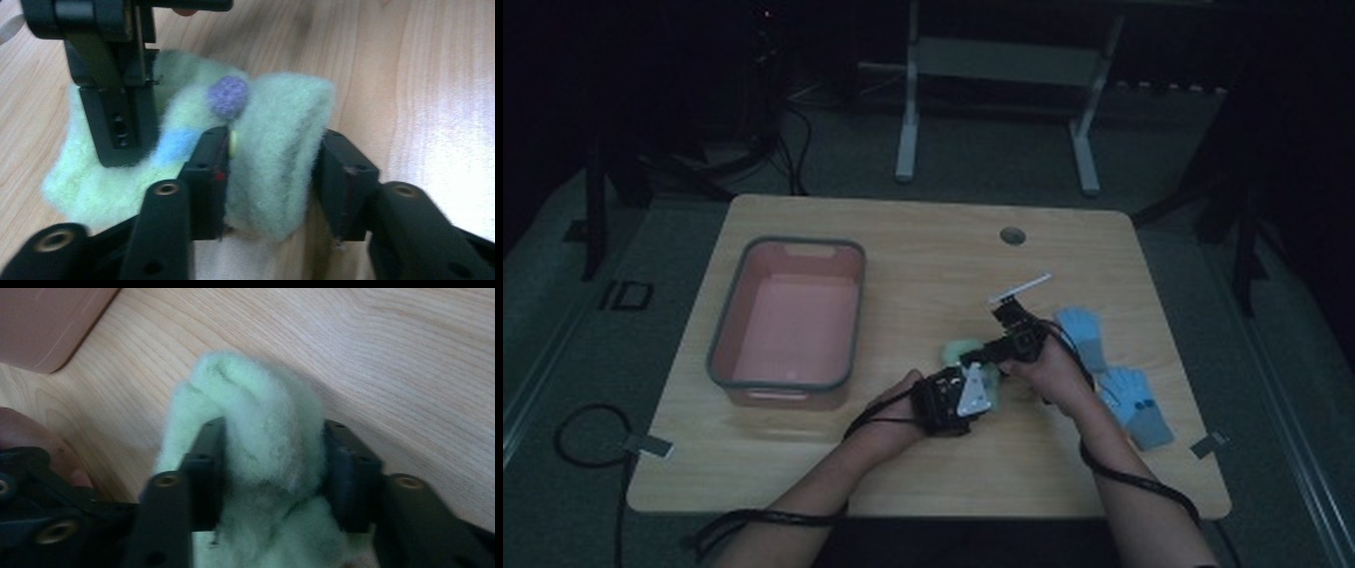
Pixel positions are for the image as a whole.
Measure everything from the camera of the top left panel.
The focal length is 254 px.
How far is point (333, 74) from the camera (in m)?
0.12
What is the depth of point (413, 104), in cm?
10.6
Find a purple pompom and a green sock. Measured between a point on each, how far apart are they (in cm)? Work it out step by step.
Purple pompom: pixel (228, 98), depth ≈ 9.5 cm
Green sock: pixel (274, 152), depth ≈ 8.3 cm
Difference across the image ≈ 2.5 cm
Depth difference = 9.5 − 8.3 = 1.2 cm
Straight-line distance = √(difference across the image² + depth difference²) = √(2.5² + 1.2²) = 2.8 cm
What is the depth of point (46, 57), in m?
0.23
